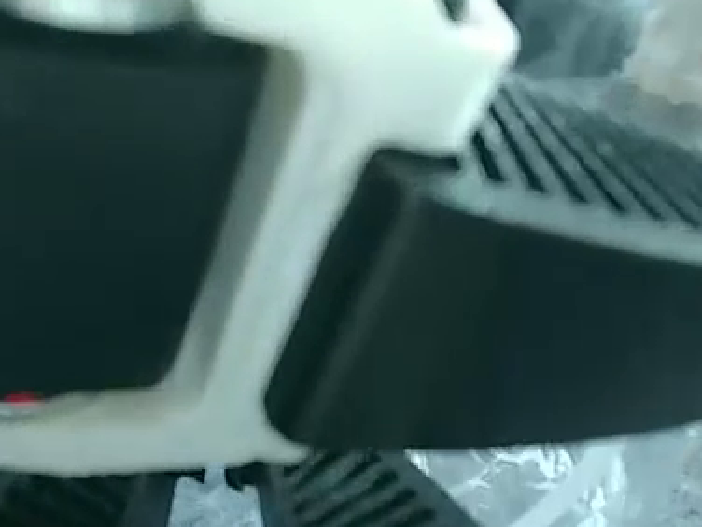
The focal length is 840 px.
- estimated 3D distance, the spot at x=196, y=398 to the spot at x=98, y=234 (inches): 0.6
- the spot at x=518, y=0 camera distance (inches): 4.7
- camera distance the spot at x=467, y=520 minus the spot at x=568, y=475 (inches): -6.6
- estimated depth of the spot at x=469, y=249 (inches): 2.0
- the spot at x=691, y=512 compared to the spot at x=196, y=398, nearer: spot at x=196, y=398
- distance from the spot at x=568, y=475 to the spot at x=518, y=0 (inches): 7.0
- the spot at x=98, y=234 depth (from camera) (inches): 2.0
